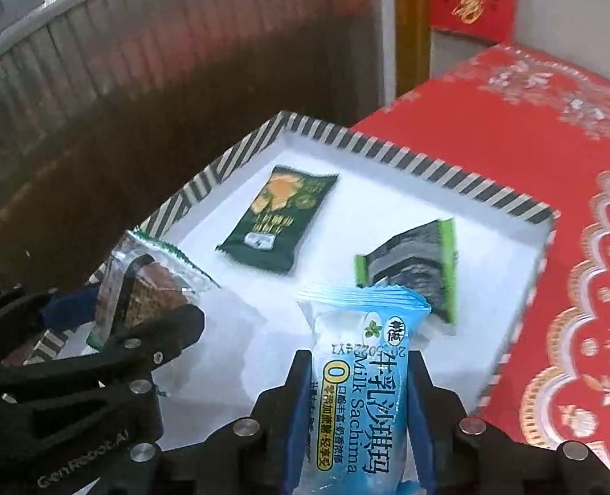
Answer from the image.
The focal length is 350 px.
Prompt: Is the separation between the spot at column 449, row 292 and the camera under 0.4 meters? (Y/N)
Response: Y

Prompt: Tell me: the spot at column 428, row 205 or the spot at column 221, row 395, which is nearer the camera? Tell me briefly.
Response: The spot at column 221, row 395 is closer.

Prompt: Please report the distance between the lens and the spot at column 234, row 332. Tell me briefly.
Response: That's 0.197 meters.

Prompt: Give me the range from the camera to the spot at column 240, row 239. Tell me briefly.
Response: 0.230 meters.

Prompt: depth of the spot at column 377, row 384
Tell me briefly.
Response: Roughly 0.100 meters from the viewpoint.

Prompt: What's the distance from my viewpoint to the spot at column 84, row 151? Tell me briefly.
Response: Close to 0.333 meters.

